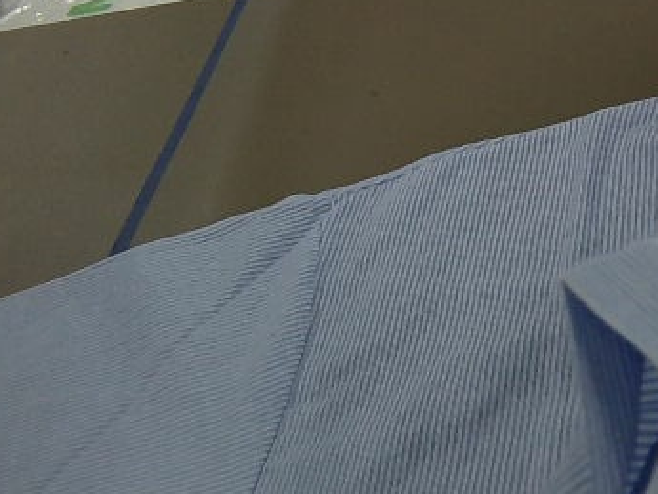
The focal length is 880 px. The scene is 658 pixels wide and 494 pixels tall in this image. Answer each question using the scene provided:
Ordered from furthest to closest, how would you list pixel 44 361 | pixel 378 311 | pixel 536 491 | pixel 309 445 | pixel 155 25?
pixel 155 25 → pixel 44 361 → pixel 378 311 → pixel 309 445 → pixel 536 491

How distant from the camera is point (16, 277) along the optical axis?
0.485 metres

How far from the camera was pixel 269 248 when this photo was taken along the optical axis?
1.361ft

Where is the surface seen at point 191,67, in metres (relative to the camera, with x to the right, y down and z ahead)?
(-0.084, -0.110, 0.548)

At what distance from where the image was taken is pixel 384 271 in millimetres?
380

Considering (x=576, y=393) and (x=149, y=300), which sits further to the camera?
(x=149, y=300)

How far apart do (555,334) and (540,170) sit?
8.9 centimetres

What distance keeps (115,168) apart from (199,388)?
0.179 meters

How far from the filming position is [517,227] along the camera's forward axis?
1.206ft

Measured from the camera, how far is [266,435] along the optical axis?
0.353 m

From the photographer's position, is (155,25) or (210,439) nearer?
(210,439)

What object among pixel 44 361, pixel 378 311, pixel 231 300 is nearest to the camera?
pixel 378 311

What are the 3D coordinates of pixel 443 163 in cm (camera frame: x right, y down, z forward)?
(5.3, -3.9, 40.6)

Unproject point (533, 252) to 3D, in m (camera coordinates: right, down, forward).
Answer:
(0.083, 0.002, 0.356)

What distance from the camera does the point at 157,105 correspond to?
21.09 inches

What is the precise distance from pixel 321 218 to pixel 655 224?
0.497ft

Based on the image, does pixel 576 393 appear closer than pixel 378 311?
Yes

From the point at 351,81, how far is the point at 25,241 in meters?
0.199

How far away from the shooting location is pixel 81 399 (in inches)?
15.98

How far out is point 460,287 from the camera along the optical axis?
1.182 feet

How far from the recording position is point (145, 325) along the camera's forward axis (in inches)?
16.43

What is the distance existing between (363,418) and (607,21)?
0.234 m

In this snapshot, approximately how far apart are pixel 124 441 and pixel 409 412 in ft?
0.415
